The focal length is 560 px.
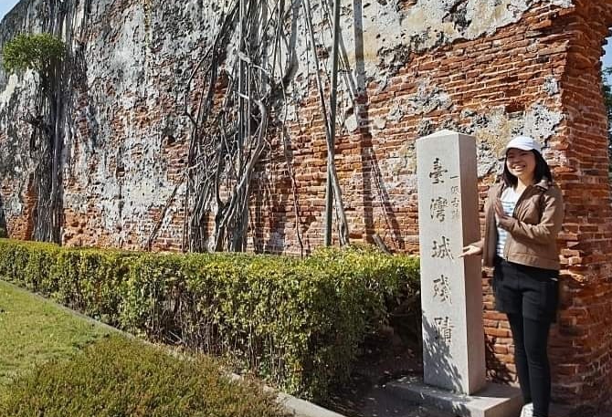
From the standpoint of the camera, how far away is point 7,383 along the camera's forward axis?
12.7 feet

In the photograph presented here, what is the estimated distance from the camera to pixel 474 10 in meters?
4.75

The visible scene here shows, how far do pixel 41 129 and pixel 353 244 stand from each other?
973 cm

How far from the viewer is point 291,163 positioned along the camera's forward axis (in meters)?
6.42

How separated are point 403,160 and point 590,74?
1.66 m

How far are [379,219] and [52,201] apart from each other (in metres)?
8.67

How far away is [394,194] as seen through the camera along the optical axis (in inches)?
211

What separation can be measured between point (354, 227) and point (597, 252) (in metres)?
2.16

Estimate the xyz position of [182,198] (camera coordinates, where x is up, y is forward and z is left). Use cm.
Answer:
(15, 805, 182)

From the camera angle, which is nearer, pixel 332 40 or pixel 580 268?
pixel 580 268

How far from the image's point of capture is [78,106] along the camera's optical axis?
11049 millimetres

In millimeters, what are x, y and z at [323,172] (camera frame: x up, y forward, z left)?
(401, 6073, -187)

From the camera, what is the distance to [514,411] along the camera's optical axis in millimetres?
3936

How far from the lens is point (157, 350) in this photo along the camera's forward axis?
3.62m

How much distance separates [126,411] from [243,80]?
5.15 metres

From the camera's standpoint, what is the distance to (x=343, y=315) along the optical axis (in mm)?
3890

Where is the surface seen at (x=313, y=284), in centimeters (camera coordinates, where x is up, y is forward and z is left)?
(-51, 378, -5)

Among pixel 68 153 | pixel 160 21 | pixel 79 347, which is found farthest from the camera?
pixel 68 153

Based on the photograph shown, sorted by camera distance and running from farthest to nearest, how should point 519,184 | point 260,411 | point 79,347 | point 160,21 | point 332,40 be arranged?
point 160,21
point 332,40
point 79,347
point 519,184
point 260,411

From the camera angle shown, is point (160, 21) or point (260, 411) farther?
point (160, 21)

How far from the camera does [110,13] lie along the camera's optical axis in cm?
1013

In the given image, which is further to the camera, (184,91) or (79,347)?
(184,91)

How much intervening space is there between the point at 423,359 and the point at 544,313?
3.72 ft
